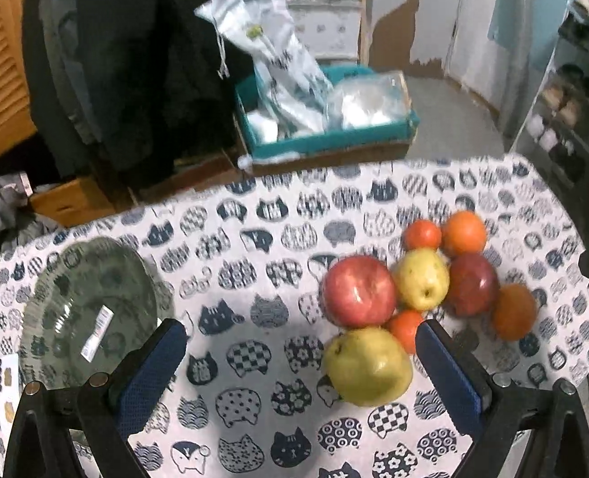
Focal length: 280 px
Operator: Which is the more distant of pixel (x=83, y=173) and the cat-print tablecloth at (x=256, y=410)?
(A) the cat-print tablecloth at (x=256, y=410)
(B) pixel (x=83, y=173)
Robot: B
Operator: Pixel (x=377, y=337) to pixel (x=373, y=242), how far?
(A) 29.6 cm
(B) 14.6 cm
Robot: B
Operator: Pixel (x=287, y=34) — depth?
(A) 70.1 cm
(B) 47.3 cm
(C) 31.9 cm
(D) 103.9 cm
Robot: B
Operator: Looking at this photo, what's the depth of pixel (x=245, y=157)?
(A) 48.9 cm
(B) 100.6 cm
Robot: A
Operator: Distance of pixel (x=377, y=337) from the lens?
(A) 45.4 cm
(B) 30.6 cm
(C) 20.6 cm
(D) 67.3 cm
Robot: C
